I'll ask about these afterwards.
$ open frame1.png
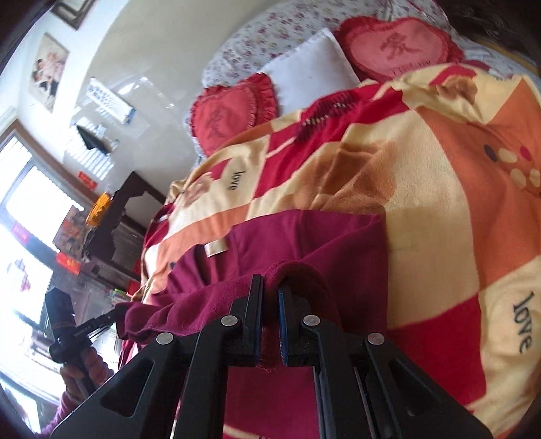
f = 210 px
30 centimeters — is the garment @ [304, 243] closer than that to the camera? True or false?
True
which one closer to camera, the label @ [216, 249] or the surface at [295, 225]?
The surface at [295, 225]
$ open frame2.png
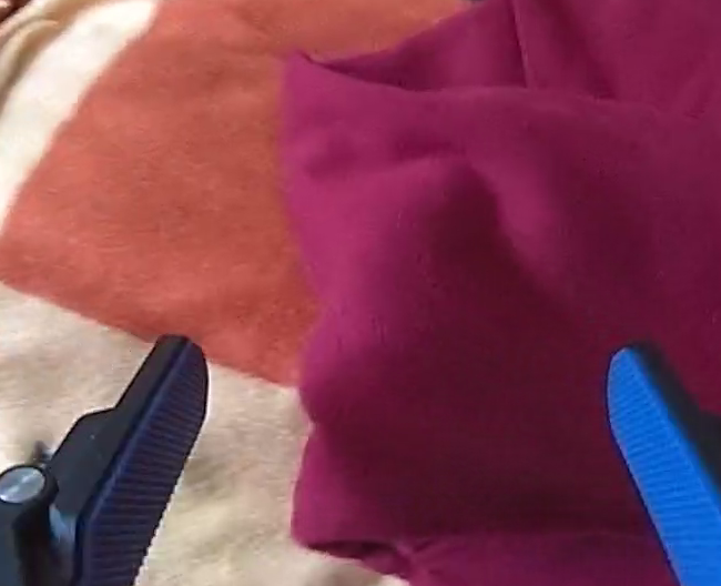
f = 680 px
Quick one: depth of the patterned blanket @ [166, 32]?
22.1 centimeters
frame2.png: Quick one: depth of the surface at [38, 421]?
16.6 centimeters
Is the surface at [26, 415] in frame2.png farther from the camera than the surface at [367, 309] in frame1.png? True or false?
True
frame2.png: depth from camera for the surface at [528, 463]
14.5 centimeters
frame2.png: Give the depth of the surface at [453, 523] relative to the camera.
14.9 centimeters
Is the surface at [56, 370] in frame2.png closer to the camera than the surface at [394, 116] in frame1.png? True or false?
True
